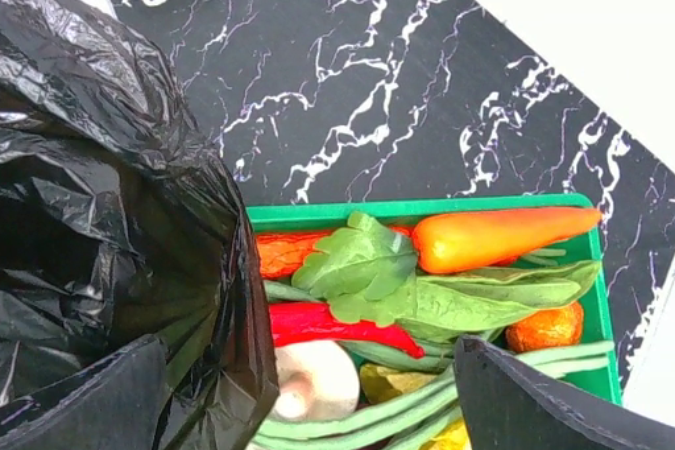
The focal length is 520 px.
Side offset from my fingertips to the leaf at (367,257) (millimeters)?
Right by 39 millimeters.
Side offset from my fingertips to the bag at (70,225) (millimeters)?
Left by 59 millimeters.
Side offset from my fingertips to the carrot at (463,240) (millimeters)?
Right by 111 millimeters.
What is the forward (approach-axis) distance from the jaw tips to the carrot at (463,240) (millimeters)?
About 190 millimeters.
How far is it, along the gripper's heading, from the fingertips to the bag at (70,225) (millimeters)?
About 11 millimeters.
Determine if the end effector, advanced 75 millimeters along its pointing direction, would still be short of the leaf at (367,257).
Yes.
